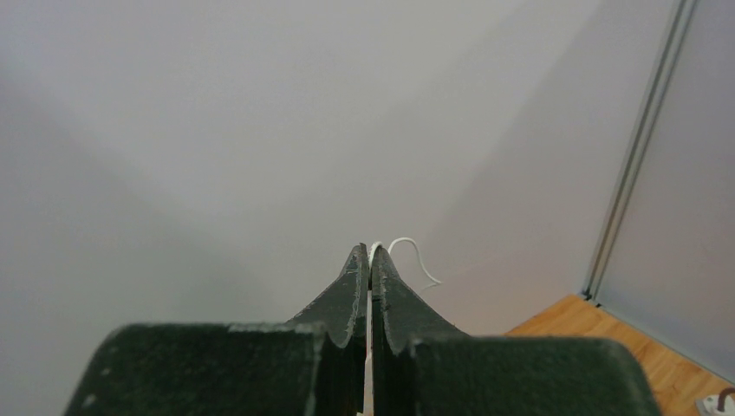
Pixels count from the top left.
Checking: how far is the spot at pixel [146, 224] from the spot at pixel [3, 264], in cm? Roughly is fine. Leave out the unit.
10

please estimate depth for the spot at pixel [695, 155]
In cm, please. Roughly is fine. Leave out the unit.
76

How far is the spot at pixel [336, 144] from me, looking through this camera, in cm? Roughly is fine. Leave out the unit.
43

how far away is the spot at pixel [160, 315] from the spot at pixel [55, 104]
In cm, please. Roughly is fine. Leave out the unit.
22

Checking: how far is the spot at pixel [160, 315] from my camera right now, in cm? Roughly is fine. Leave out the unit.
39

checking depth order, the spot at pixel [146, 224] or the spot at pixel [55, 104] nearer the camera?
spot at pixel [55, 104]

depth from camera for the spot at pixel [3, 264]
In cm, please. Roughly is fine. Leave out the unit.
30

Is the spot at pixel [340, 329] out past 4 centimetres from the camera? Yes or no?
Yes.

